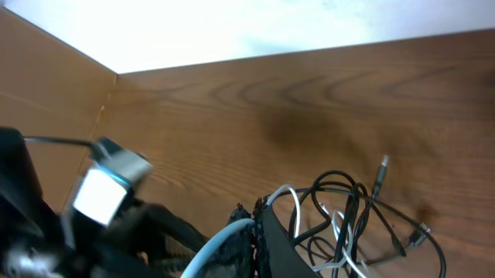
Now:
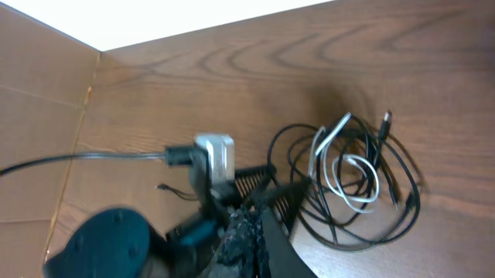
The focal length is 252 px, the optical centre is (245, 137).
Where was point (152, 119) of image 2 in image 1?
[162, 142]
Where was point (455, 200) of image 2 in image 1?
[454, 241]
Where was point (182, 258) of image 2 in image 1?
moved
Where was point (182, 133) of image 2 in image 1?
[190, 157]
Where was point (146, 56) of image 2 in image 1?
[161, 82]
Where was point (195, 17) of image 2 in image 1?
[212, 51]
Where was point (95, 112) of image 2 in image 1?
[105, 130]
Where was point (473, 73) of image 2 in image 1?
[468, 123]
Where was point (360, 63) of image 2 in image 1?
[364, 105]
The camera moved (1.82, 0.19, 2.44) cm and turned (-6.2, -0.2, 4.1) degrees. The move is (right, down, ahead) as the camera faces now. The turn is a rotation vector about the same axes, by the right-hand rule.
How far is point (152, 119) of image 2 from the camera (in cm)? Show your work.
Same point in image 1: (162, 142)
Lens distortion: small
Without the rotation = (162, 142) rotated by (6.2, 0.2, -4.1) degrees = (162, 121)
Parallax in x = 162 - 152 = 10 px
Pixels from centre = 162 - 245 = -83 px
Depth = (focal length * move right - pixels from centre * move ahead) / parallax = (252 * 1.82 - (-83) * 2.44) / 10 = (458.64 - (-202.52)) / 10 = 661.16 / 10 = 66.1 cm
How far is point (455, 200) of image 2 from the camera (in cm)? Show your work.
Same point in image 1: (454, 241)
Lens distortion: small
Without the rotation = (454, 241) rotated by (6.2, 0.2, -4.1) degrees = (454, 196)
Parallax in y = 196 - 200 = -4 px, too small to triangulate
Depth ~ 31.8 cm
